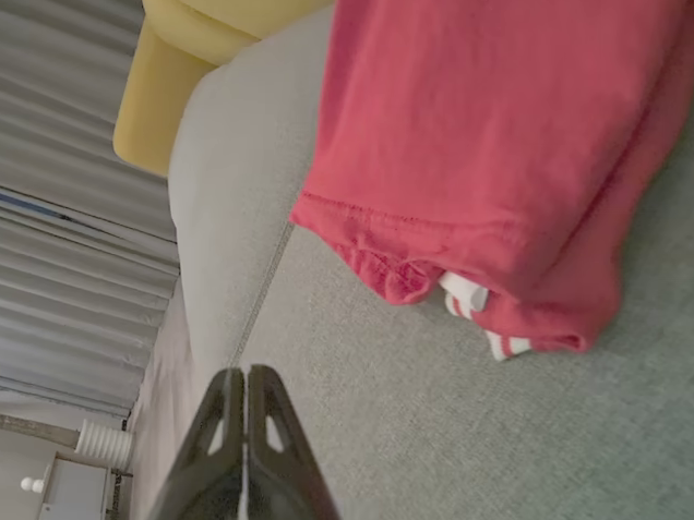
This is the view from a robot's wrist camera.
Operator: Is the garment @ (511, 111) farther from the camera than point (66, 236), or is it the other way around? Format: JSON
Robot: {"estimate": "point (66, 236)"}
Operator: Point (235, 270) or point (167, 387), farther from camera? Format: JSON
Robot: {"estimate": "point (167, 387)"}
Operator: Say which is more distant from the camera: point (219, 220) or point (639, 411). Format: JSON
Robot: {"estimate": "point (219, 220)"}
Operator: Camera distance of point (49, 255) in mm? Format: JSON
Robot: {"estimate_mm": 3444}
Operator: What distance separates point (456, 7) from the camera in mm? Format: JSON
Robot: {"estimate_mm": 191}
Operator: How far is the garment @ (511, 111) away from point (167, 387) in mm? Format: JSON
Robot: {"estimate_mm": 2896}
